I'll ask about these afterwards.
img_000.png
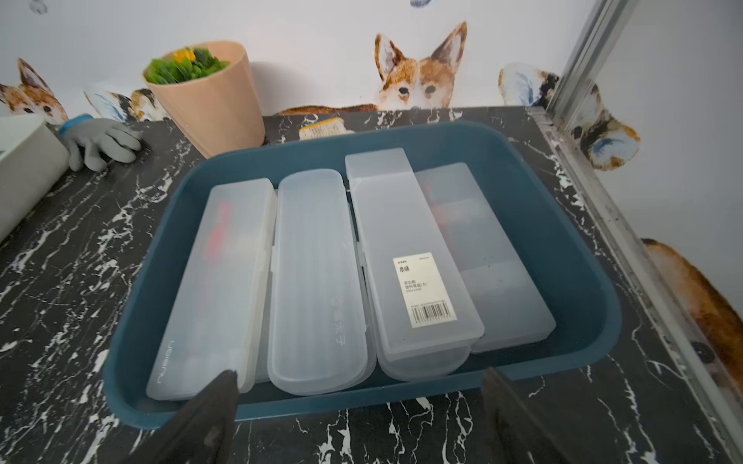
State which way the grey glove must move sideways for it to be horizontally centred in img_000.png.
Right.
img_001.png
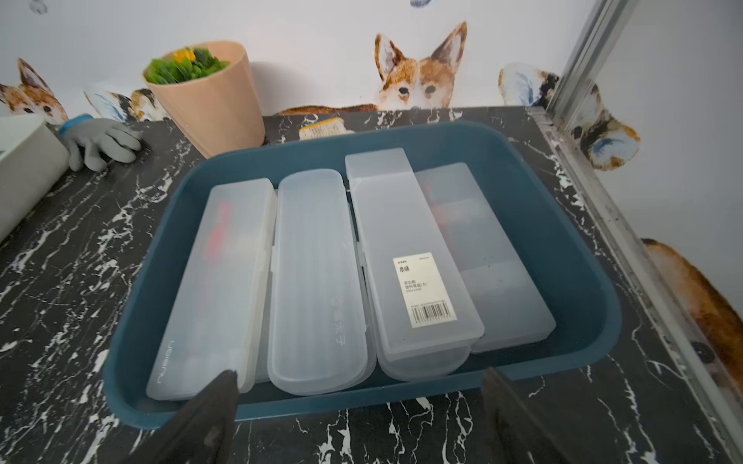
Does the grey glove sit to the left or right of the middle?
Left.
